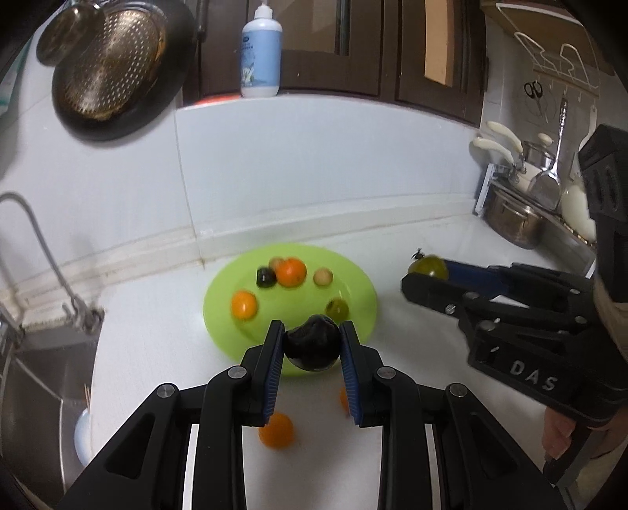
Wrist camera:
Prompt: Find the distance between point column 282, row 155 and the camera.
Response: 33.7cm

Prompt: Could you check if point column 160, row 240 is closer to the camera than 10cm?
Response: no

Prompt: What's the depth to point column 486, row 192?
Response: 52.0cm

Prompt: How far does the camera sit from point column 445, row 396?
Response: 6.2cm

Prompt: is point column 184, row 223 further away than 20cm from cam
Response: yes

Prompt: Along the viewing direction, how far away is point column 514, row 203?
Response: 42.8cm

